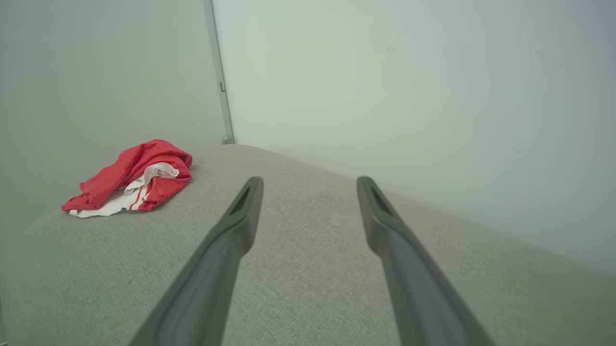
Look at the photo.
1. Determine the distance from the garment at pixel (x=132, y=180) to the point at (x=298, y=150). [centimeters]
49.2 centimeters
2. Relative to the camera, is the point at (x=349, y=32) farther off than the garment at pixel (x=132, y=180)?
yes
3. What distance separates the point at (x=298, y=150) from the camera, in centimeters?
82.0 centimeters
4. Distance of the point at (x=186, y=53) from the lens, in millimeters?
781 millimeters
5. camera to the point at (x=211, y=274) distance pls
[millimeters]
68 millimeters
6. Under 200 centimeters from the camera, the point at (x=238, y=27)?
yes
